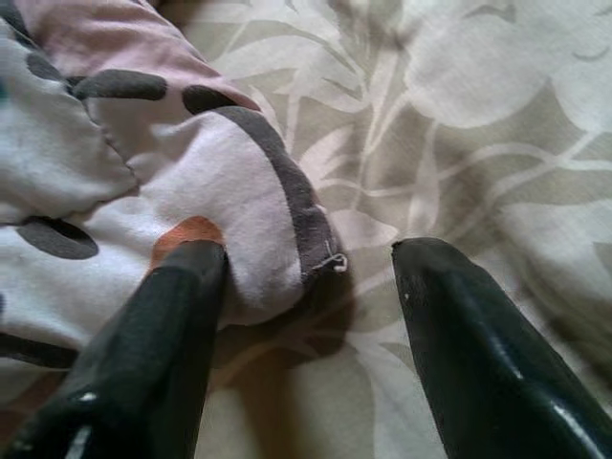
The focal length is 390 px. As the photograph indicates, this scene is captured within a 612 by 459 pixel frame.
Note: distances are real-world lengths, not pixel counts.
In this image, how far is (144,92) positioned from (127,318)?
0.217 ft

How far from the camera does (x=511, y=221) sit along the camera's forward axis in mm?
94

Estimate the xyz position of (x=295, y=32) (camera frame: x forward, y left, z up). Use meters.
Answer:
(0.134, 0.003, 0.068)

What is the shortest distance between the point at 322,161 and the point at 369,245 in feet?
0.099

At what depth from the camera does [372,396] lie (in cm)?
9.5

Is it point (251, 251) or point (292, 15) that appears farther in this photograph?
point (292, 15)

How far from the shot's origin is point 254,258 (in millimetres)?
91

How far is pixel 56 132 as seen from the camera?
0.325 feet

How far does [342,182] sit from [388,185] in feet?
0.045

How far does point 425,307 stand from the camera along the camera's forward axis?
0.086 metres

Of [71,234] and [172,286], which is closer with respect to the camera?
[172,286]

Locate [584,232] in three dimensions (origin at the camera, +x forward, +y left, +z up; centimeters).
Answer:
(8.7, -6.5, -0.2)

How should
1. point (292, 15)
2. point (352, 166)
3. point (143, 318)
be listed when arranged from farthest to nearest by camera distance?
point (292, 15) > point (352, 166) > point (143, 318)

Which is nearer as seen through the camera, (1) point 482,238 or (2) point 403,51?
(1) point 482,238

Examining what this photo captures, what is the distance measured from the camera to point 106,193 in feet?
0.335

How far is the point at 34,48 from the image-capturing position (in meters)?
0.100

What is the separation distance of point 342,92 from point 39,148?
0.087 meters

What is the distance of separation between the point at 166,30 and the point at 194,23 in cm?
4.2

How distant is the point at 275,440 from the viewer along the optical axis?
0.099m

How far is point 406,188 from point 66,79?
0.096 m

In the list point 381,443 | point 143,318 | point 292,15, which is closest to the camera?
point 143,318

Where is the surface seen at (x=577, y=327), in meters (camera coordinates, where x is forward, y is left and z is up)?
(0.083, -0.060, -0.022)

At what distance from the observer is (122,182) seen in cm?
10.3
